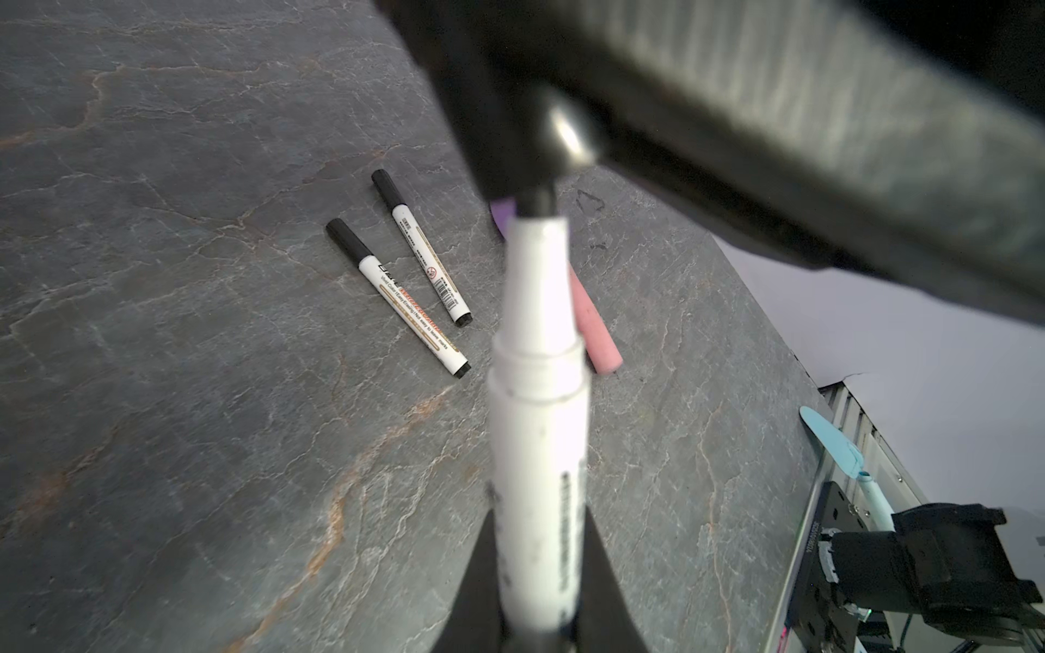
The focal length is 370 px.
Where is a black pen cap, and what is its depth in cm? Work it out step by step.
Pixel: (346, 239)
Endpoints: (329, 221), (363, 258)
Size in pixels = √((363 − 329)² + (258 − 221)²) = 50 px
Real size ≈ 3.3 cm
Distance = focal length × real size ÷ size in pixels = 370 × 3.3 ÷ 50 = 24.4 cm
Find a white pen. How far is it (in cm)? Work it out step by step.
Pixel: (408, 225)
Endpoints: (375, 170), (466, 324)
Size in pixels = √((466 − 375)² + (324 − 170)²) = 179 px
Real size ≈ 13.9 cm
Distance = focal length × real size ÷ size in pixels = 370 × 13.9 ÷ 179 = 28.7 cm
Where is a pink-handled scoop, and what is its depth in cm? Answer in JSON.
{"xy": [604, 355], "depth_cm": 32.3}
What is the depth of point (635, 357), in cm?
37.3
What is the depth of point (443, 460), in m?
0.240
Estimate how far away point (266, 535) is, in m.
0.183
